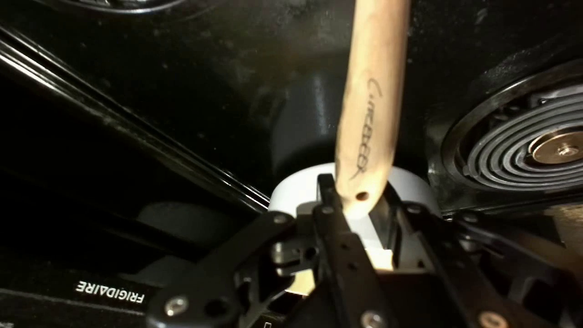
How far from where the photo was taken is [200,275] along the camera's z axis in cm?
9.2

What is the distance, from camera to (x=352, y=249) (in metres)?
0.097

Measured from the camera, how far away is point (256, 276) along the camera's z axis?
0.341ft

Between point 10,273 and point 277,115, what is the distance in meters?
0.248

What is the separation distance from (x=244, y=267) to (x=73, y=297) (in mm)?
254

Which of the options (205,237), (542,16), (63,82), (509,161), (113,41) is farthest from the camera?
(205,237)

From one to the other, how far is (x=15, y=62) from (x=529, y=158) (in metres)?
0.496

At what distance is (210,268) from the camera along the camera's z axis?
9.5 cm

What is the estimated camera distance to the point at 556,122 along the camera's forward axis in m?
0.307

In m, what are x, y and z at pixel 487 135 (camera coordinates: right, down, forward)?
(0.191, -0.029, 0.330)

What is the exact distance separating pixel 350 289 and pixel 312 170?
31.0cm

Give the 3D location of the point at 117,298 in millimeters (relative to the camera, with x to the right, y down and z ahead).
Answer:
(-158, 120, 300)

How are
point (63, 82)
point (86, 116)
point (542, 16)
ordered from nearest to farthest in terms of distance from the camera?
point (542, 16)
point (63, 82)
point (86, 116)

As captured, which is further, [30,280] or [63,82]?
[63,82]

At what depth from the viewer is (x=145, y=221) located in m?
0.360

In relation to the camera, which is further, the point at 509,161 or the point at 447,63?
the point at 509,161

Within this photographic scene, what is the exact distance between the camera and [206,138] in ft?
1.241

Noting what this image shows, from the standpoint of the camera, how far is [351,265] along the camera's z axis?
0.090 m

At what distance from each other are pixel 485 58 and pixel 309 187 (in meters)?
0.205

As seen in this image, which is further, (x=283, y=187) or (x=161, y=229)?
(x=283, y=187)

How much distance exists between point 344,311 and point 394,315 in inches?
0.41

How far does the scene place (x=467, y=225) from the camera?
0.118m

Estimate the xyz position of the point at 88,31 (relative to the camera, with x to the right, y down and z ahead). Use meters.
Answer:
(-0.160, -0.105, 0.262)
